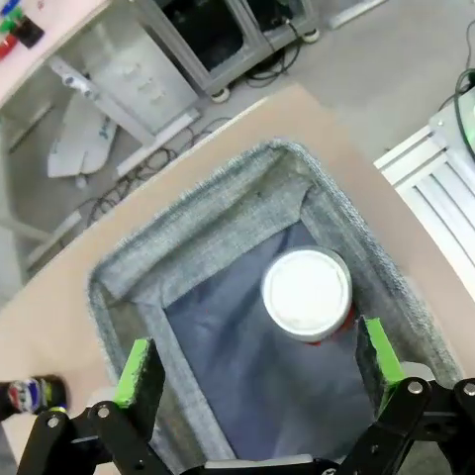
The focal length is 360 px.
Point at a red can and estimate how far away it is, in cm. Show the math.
Location: (306, 293)
Endpoints: (306, 246), (306, 341)
Apparent span = 341 − 246 = 95 px
True span ≈ 5.1 cm
Distance = focal length × true span / apparent span = 360 × 5.1 / 95 = 19.3 cm
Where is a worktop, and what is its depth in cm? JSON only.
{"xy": [45, 317], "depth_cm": 40.9}
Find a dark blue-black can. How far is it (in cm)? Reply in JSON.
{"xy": [19, 395], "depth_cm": 30.3}
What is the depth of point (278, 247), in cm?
32.1
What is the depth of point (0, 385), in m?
0.288
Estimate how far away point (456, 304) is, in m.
0.264
